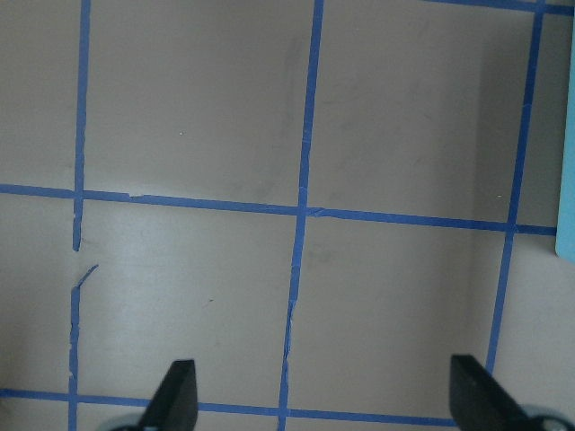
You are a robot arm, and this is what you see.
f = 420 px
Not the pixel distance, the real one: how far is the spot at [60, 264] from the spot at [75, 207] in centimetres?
6.7 cm

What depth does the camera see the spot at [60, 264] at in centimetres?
46.5 cm

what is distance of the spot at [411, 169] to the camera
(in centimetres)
46.1 cm

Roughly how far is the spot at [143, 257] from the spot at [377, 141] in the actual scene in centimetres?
29.2 cm

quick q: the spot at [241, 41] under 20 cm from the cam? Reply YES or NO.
NO

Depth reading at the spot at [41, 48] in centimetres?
43.6 cm

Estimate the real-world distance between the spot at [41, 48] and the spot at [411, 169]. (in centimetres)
41.7 cm

